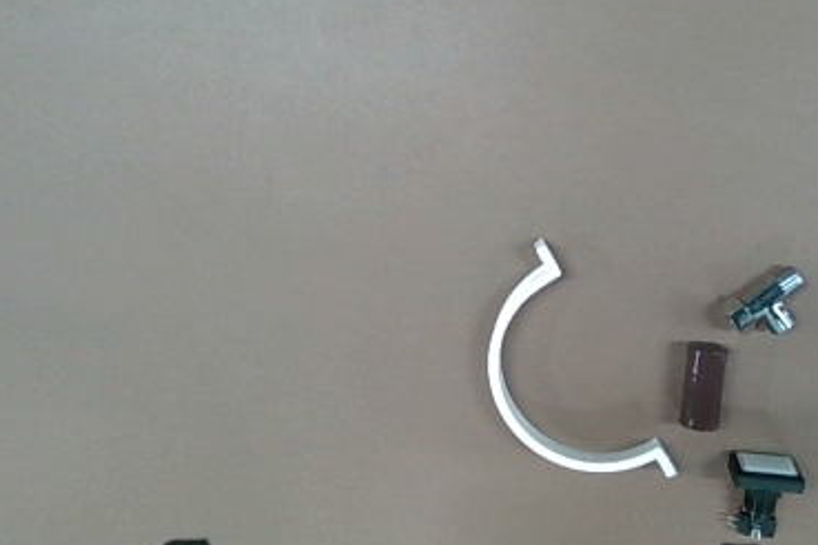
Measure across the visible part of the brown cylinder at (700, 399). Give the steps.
Physical size ≈ 6.5 cm
Edge pixels: (697, 430), (708, 343)
Size in pixels = √((708 − 697)² + (430 − 343)²) = 88 px
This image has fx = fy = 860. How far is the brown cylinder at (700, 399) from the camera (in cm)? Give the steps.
Depth = focal length × physical size ÷ size in pixels = 860 × 6.5 ÷ 88 = 63.5 cm
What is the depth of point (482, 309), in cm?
64.7
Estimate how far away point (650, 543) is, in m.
0.668
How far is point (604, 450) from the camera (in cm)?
65.9
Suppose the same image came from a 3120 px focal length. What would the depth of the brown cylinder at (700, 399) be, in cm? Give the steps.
Depth = focal length × physical size ÷ size in pixels = 3120 × 6.5 ÷ 88 = 230.5 cm
